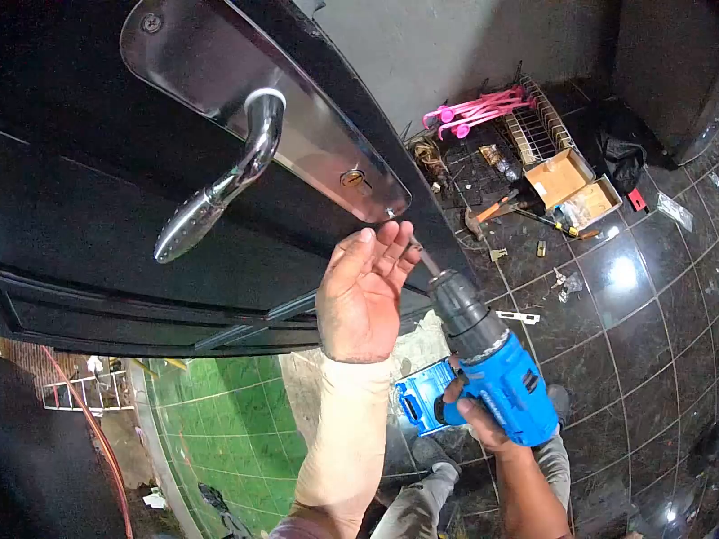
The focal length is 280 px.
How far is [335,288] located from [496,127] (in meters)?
1.16

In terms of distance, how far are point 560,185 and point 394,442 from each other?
4.289ft

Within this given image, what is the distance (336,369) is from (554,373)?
3.162 feet

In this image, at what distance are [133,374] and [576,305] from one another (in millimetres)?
3522

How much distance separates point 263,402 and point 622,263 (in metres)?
1.89

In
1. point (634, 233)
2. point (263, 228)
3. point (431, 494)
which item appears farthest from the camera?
point (634, 233)

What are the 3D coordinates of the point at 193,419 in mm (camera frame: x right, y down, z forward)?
(-1372, 1195, 1702)

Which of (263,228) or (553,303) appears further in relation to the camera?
(553,303)

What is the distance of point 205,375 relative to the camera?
163.3cm

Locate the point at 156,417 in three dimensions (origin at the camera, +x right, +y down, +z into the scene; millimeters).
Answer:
(-2131, 1503, 1969)

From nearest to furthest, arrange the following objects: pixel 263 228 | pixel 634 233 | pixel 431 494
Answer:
pixel 263 228 → pixel 431 494 → pixel 634 233

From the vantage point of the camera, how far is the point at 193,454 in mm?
1645

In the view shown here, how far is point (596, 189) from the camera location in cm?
77.6

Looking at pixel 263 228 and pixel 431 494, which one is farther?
pixel 431 494

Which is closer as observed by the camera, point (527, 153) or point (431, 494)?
point (431, 494)

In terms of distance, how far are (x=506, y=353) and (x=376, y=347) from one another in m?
0.11

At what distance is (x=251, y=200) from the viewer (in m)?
0.30

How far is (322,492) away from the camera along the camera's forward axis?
22.9cm

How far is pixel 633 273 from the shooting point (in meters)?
0.71

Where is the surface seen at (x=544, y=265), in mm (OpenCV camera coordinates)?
(694, -17, 873)

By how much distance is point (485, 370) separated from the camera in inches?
7.30

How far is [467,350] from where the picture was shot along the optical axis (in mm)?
195

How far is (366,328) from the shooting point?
230 millimetres
